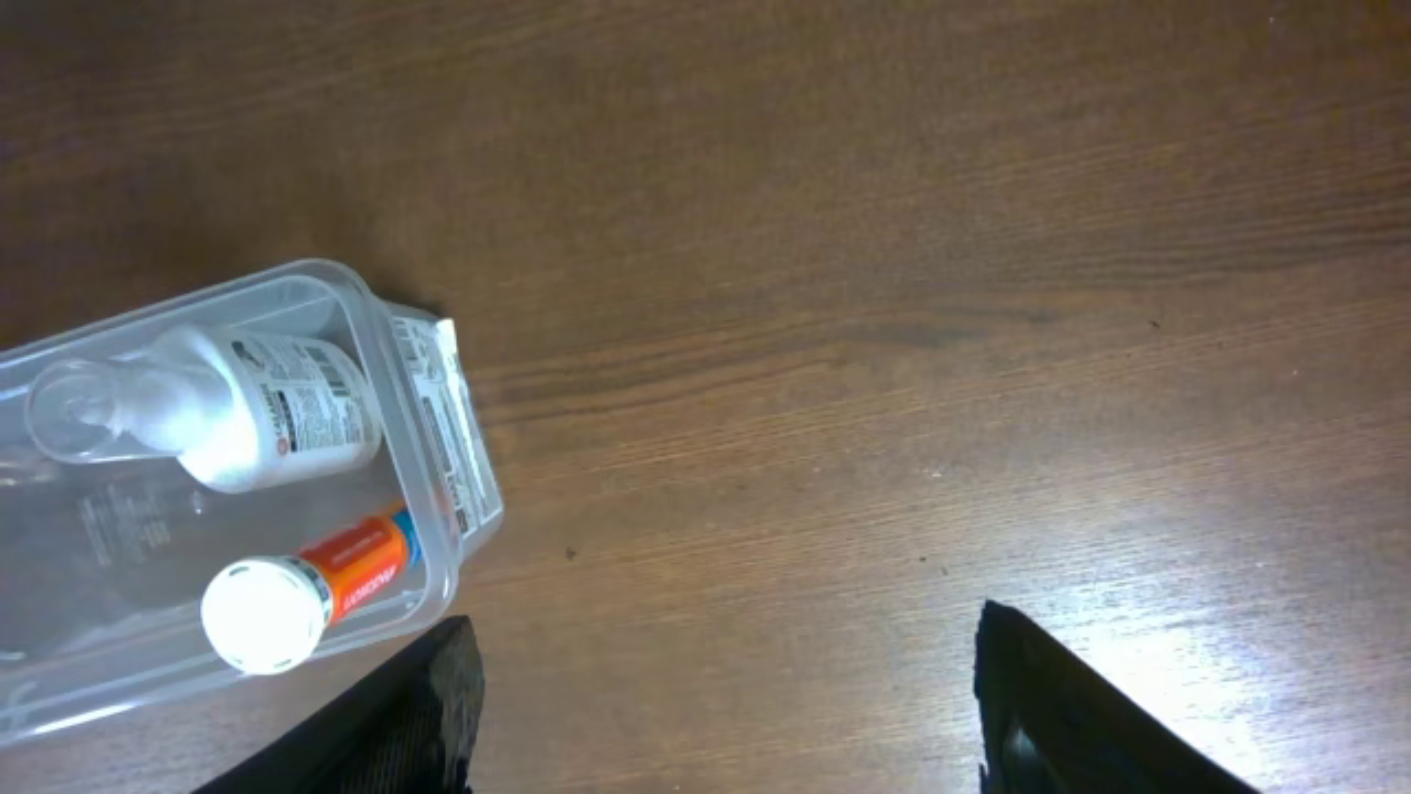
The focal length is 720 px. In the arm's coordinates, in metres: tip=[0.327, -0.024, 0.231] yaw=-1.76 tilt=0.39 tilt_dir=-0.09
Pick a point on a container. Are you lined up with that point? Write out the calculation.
Container: pixel (120, 537)
Spot straight below the gripper: (723, 449)
Gap right in the image ≈ -0.301 m
Gap up in the image ≈ -0.048 m
Image right, in the arm's axes = (cos(yaw), sin(yaw)) = (cos(-1.76), sin(-1.76)) = (-0.188, -0.982)
Image up, in the arm's axes = (-sin(yaw), cos(yaw)) = (0.982, -0.188)
Move = gap right · image right + gap up · image up = -0.301 · (-0.188, -0.982) + (-0.048) · (0.982, -0.188) = (0.009, 0.305) m
Goal = tip + move = (0.327, -0.024) + (0.009, 0.305) = (0.336, 0.281) m
Length of the move = √(0.009² + 0.305²) = 0.305 m
Lined up (within 0.02 m)? 0.305 ≥ 0.02, so no
